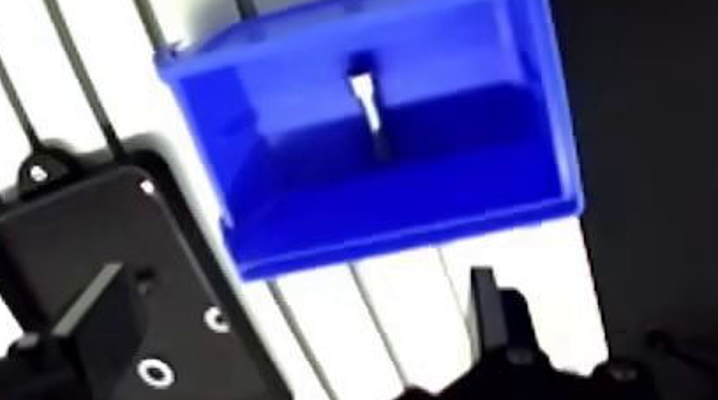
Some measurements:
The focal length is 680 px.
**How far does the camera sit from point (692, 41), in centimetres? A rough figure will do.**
118 cm

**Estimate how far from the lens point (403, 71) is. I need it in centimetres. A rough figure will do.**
32 cm

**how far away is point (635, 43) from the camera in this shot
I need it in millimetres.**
1194 mm

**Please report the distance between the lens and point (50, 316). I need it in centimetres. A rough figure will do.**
41 cm

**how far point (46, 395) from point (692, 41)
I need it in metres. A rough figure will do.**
1.33 m

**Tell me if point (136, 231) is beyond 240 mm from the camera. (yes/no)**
Yes

